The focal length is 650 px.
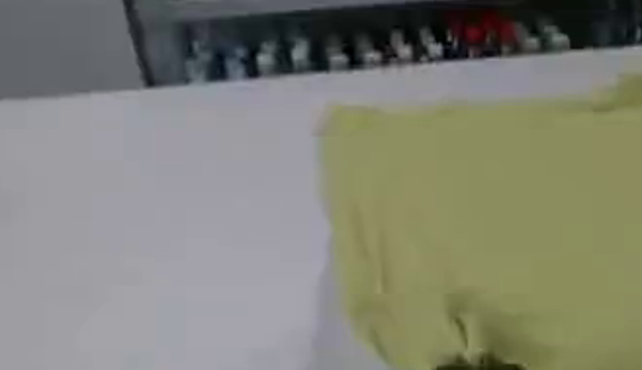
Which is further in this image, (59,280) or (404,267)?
(59,280)

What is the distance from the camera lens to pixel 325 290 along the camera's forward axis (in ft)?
1.22

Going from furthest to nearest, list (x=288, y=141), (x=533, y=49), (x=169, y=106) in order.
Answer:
1. (x=533, y=49)
2. (x=169, y=106)
3. (x=288, y=141)

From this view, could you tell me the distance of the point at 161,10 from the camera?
135.8cm

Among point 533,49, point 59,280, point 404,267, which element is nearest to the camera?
point 404,267

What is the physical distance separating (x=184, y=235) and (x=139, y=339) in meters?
0.10

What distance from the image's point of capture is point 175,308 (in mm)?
376

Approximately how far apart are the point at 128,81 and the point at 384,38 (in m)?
0.86

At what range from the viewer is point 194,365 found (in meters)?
0.33

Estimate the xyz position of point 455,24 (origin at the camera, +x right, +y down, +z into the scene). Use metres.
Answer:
(0.306, -0.364, 1.454)

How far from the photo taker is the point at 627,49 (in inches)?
26.57

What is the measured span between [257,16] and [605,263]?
1326 millimetres

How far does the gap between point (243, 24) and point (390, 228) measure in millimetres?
1266

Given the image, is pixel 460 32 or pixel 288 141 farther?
pixel 460 32

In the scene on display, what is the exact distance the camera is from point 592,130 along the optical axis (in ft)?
1.60

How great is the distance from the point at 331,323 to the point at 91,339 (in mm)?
127

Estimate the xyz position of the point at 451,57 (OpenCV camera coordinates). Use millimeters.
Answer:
(293, -284, 1430)

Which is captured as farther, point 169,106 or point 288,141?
point 169,106

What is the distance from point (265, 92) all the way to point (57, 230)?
0.26 meters

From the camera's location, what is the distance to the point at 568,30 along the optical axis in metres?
1.47

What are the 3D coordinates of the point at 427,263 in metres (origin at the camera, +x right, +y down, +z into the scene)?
(0.060, 0.044, 0.356)

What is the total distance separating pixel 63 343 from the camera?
36.3cm

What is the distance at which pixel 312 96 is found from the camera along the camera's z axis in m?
0.64
